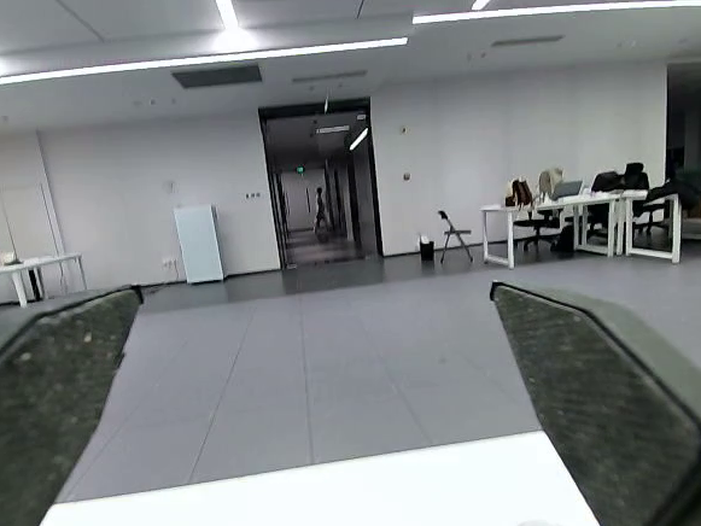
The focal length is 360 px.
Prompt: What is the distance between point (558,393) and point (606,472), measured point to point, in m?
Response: 0.015 m

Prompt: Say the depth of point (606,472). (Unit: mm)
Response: 64 mm

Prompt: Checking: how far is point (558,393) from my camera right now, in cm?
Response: 7.4 cm

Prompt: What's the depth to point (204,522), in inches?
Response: 12.6 in

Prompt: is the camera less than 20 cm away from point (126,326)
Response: yes

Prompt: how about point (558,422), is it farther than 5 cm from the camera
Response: yes

